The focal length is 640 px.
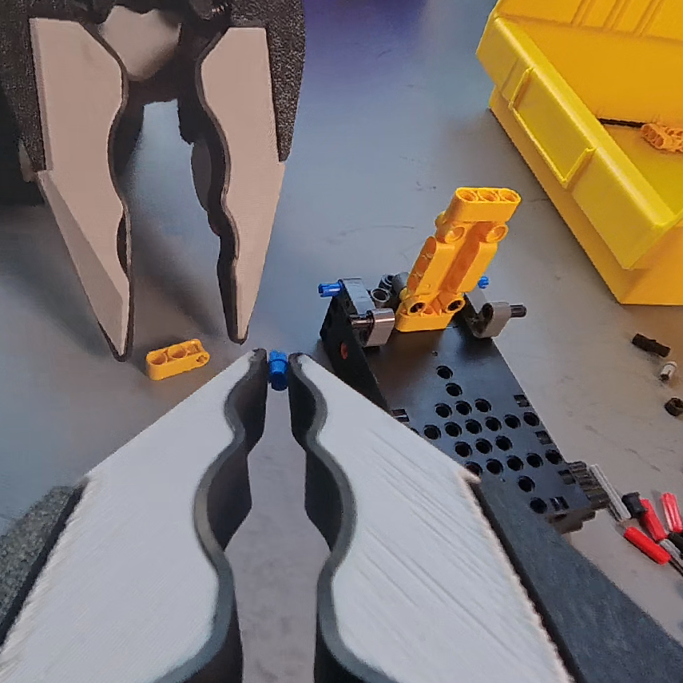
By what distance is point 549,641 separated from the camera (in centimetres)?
7.1

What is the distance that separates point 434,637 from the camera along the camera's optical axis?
0.070 m

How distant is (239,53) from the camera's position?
0.220 m

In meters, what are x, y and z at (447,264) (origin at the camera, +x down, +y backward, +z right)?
(-0.024, -0.232, 0.035)

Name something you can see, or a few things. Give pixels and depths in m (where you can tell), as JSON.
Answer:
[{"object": "blue pin", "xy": [276, 371]}, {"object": "black plate", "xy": [472, 422], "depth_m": 0.224}]

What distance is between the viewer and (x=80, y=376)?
0.222 meters

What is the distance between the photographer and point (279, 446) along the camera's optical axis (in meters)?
0.225

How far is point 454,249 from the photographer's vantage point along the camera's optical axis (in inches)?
8.71

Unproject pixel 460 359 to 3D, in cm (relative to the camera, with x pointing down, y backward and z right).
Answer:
(0.9, -24.4, 4.2)

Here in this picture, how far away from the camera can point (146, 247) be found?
278 mm

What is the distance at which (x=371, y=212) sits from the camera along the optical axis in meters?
0.340
